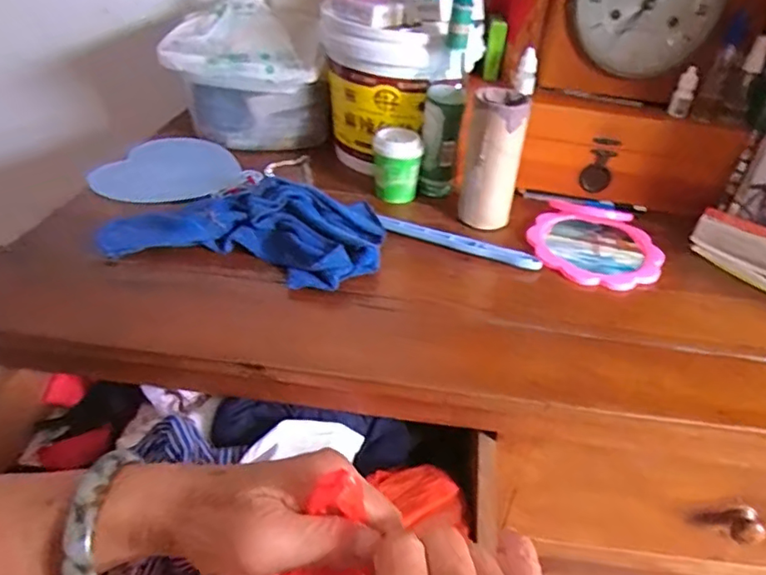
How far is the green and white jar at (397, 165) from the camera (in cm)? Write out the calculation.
Opposite edges: (397, 127), (397, 204)
Physical size ~ 9.3 cm
Size in pixels = 204 - 127 = 77 px
Focal length ~ 570 px
Distance from the camera = focal length * physical size / size in pixels = 570 * 9.3 / 77 = 68.8 cm
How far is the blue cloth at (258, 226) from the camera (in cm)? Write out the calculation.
Opposite edges: (101, 225), (377, 270)
Physical size ~ 27.9 cm
Size in pixels = sqrt((377 - 101)**2 + (270 - 225)**2) = 280 px
Distance from the camera = focal length * physical size / size in pixels = 570 * 27.9 / 280 = 56.8 cm
